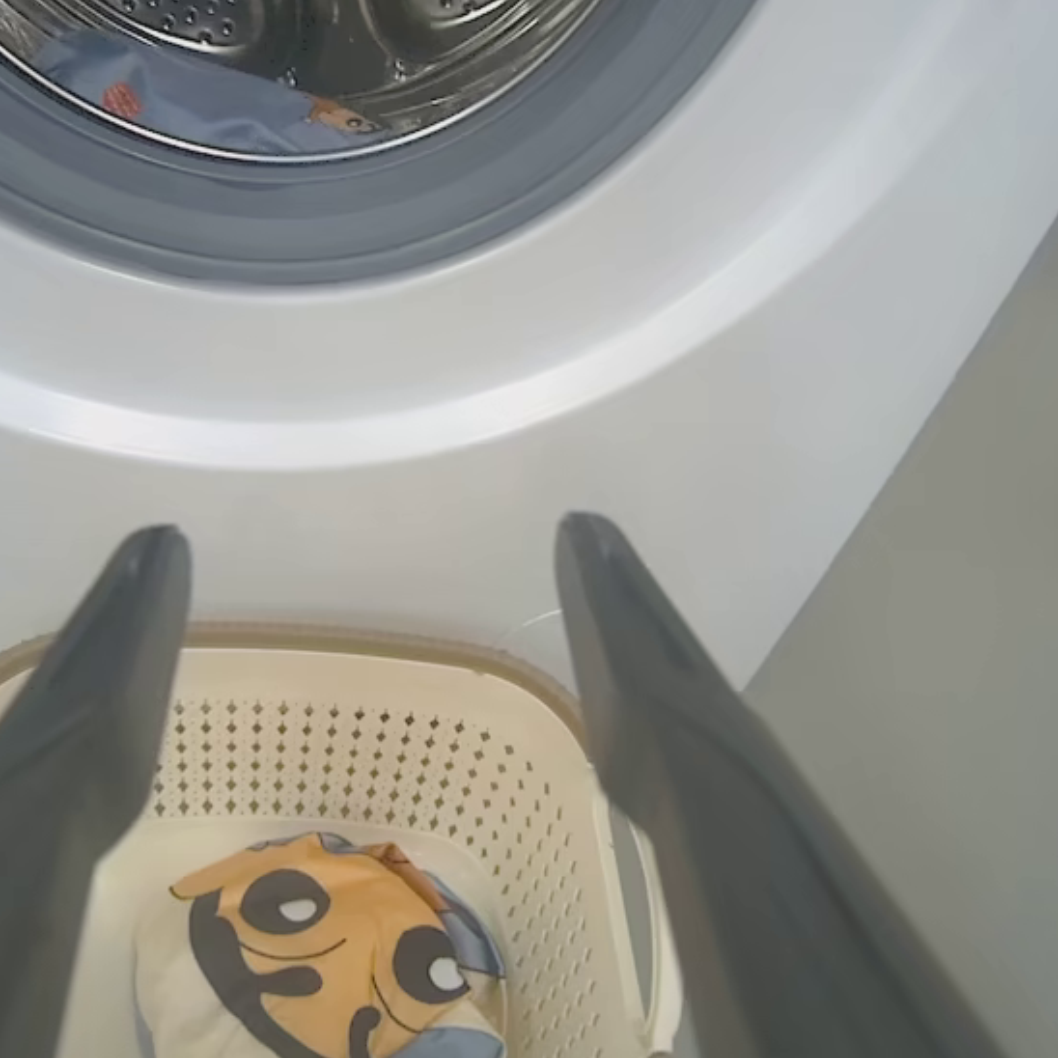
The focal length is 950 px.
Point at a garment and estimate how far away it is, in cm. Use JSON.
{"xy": [317, 964], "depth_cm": 40.9}
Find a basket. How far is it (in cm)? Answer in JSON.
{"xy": [377, 738], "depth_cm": 46.7}
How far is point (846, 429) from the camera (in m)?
0.404
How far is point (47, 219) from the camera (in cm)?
33.3
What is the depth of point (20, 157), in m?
0.319
